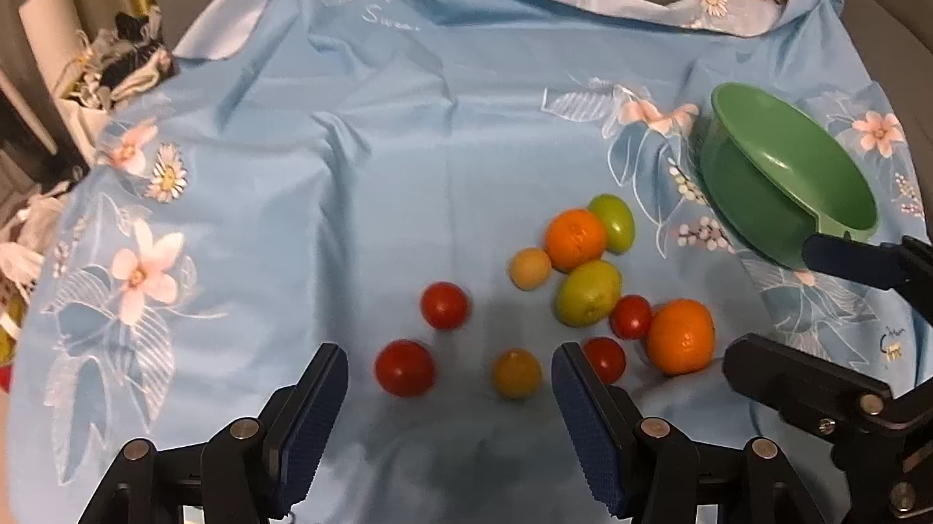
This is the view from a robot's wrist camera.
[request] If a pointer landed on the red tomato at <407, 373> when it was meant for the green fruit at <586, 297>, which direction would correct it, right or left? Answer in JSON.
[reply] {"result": "right"}
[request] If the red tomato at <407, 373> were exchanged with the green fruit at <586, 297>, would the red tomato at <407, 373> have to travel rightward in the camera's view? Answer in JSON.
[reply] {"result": "yes"}
